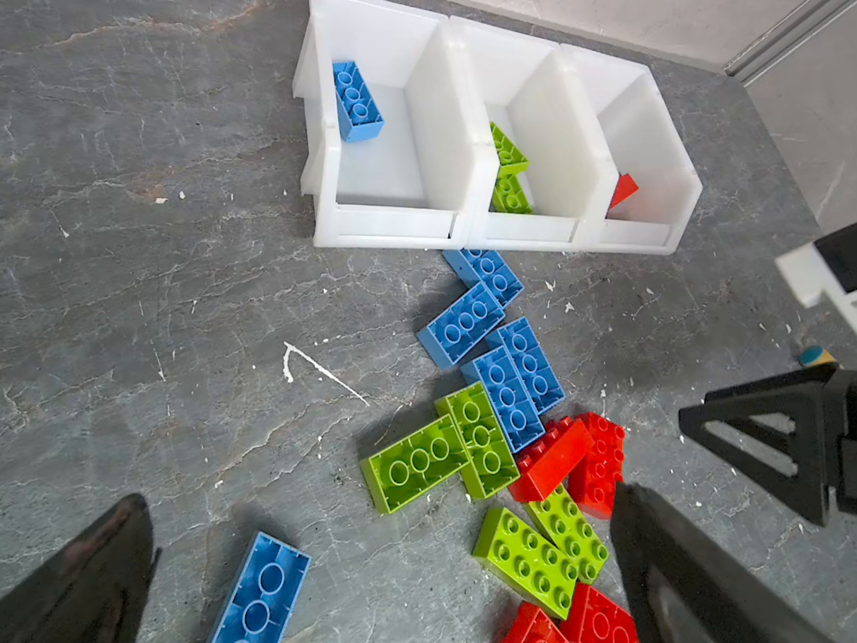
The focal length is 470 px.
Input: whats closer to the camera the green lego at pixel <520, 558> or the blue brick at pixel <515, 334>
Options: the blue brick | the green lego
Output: the green lego
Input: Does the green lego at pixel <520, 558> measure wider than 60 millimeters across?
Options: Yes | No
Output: No
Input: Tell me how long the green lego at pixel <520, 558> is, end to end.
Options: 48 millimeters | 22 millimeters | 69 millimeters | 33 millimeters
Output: 69 millimeters
